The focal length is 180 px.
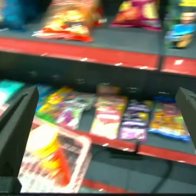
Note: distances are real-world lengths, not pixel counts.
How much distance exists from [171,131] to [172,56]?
0.400m

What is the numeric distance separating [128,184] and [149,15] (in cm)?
87.8

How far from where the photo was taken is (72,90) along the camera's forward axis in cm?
97.8

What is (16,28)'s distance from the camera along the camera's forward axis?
61.2 centimetres

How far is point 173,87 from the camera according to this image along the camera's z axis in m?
0.849

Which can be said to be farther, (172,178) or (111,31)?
(172,178)

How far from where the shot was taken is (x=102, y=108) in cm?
83.5

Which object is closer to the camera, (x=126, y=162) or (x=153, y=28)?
(x=153, y=28)

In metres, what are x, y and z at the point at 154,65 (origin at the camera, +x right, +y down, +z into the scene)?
(0.152, -0.088, 0.478)

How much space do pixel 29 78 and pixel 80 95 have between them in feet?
1.117

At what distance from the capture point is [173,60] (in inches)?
18.15

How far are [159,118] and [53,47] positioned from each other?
548 millimetres

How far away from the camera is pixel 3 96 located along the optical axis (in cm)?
90.2

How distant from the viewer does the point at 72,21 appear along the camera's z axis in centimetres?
52.8

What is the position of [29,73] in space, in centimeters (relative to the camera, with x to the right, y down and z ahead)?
(-40.4, -14.6, 104.6)

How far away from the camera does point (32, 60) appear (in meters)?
0.962

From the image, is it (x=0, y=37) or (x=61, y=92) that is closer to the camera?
(x=0, y=37)

